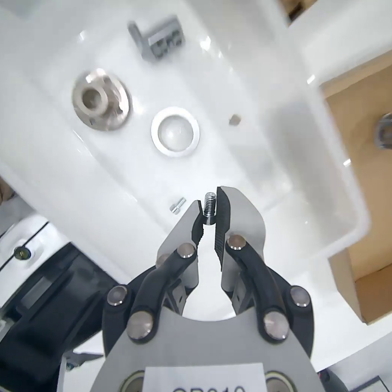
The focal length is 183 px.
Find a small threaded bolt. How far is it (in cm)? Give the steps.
Position in the image: (208, 209)
Endpoints: (208, 224), (210, 192)
Size in the image = sqrt((210 - 208)**2 + (224 - 192)**2) = 32 px
Actual size ~ 2.0 cm
Distance = focal length * actual size / size in the image = 183 * 2.0 / 32 = 11.4 cm
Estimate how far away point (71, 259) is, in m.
0.590
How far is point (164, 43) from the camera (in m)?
0.166
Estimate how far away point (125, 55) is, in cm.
17.8
